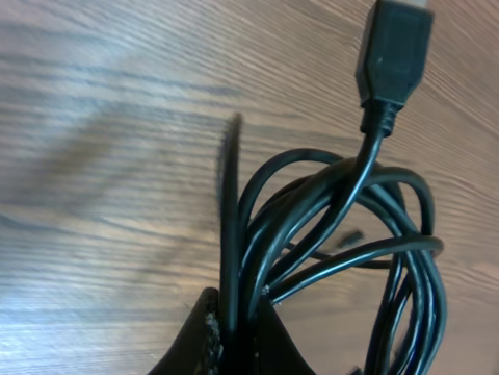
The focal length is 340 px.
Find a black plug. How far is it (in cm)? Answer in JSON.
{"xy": [394, 45], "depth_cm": 9.9}
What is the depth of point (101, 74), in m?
0.23
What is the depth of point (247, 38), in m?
0.27
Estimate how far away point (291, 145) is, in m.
0.32
